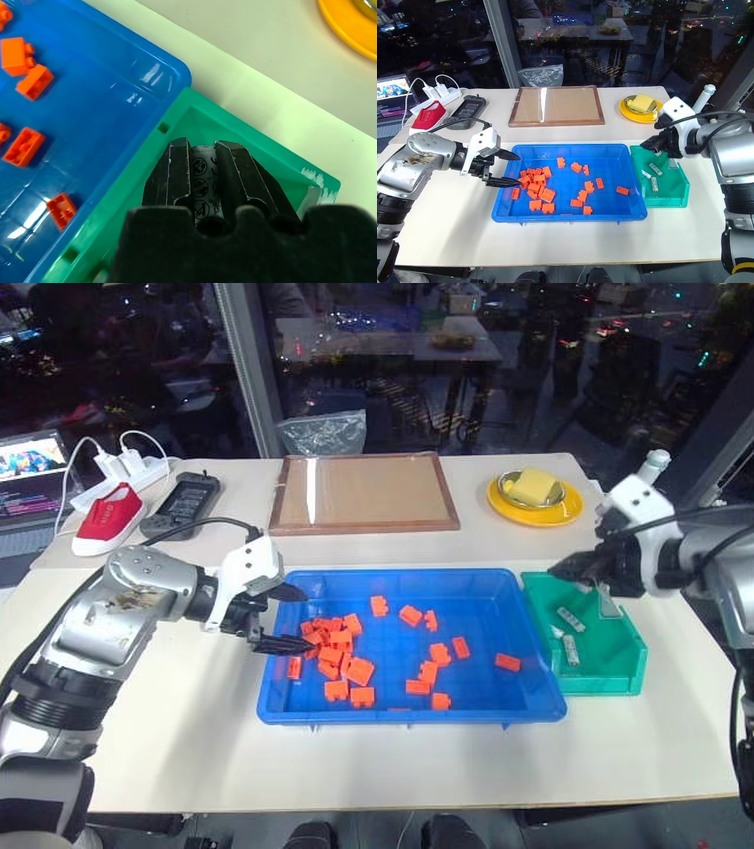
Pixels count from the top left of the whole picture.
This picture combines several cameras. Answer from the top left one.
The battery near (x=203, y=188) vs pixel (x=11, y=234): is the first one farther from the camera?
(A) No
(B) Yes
(A)
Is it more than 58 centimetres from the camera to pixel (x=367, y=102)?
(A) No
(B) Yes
(A)
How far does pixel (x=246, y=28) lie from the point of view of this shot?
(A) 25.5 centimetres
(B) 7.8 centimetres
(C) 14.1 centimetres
(A)
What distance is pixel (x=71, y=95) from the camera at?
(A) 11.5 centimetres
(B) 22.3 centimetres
(B)
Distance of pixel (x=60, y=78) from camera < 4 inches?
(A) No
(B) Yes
(A)
